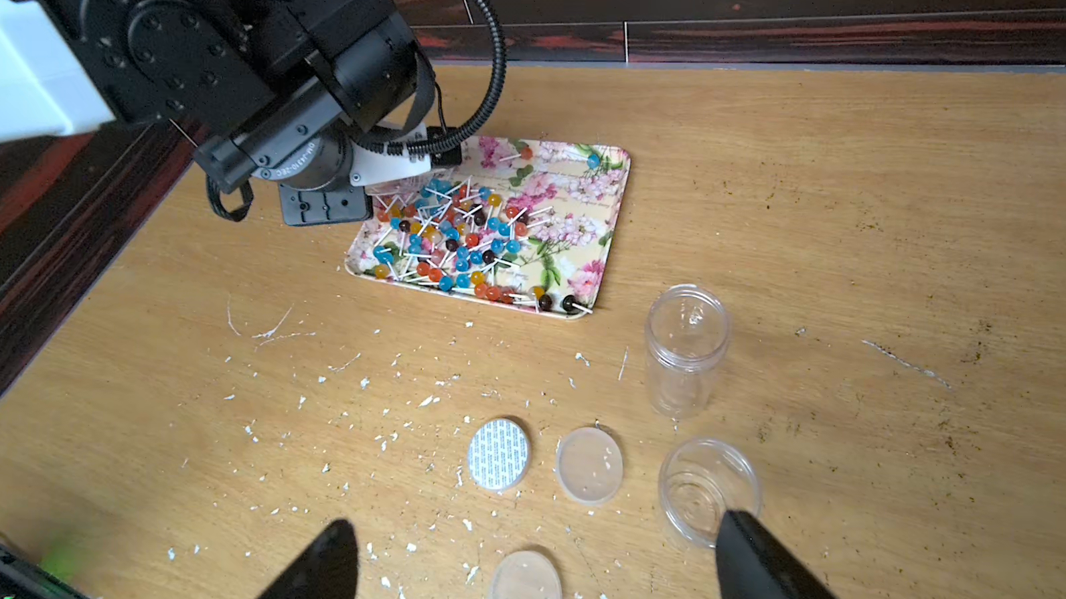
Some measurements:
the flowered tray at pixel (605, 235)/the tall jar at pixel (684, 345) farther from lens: the flowered tray
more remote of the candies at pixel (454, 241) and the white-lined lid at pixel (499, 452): the candies
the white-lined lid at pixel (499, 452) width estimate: 54 mm
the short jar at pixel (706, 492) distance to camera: 345 mm
